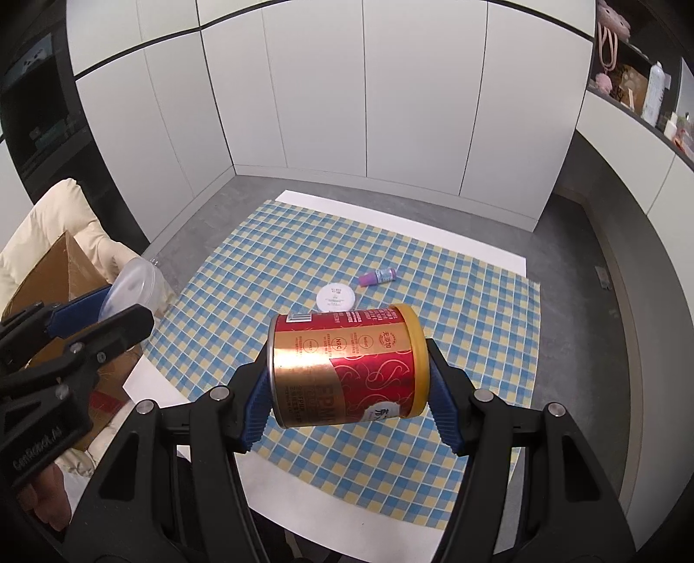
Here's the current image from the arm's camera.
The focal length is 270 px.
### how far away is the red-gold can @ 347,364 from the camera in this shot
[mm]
Roughly 95 mm from the viewpoint.

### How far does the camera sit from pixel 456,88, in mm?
800 mm from the camera.

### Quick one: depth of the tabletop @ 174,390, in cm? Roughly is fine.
The tabletop @ 174,390 sits about 31 cm away.

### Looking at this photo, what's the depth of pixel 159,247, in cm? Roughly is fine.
118 cm from the camera.

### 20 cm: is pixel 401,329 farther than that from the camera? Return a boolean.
False

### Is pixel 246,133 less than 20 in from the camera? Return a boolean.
False

